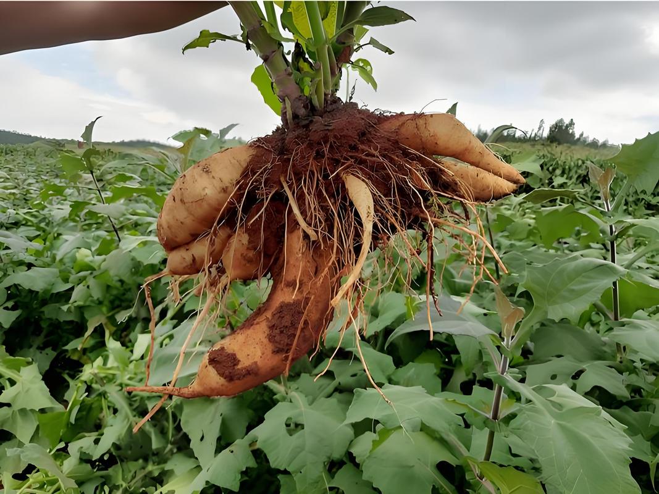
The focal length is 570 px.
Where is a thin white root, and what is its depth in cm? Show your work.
Pixel: (178, 363)
Opposite edges: (136, 433), (212, 294)
Apparent size = sqrt((212 - 136)^2 + (433 - 294)^2) = 158 px
True size ≈ 18.6 cm
Distance from the camera = focal length * true size / apparent size = 570 * 18.6 / 158 = 67.1 cm
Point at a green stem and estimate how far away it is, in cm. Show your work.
Pixel: (496, 403)
Opposite edges: (485, 461), (508, 336)
Apparent size = sqrt((508 - 485)^2 + (461 - 336)^2) = 127 px
True size ≈ 13.7 cm
Distance from the camera = focal length * true size / apparent size = 570 * 13.7 / 127 = 61.5 cm
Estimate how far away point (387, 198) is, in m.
0.70
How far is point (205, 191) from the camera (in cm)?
67.5
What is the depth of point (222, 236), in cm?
73.1
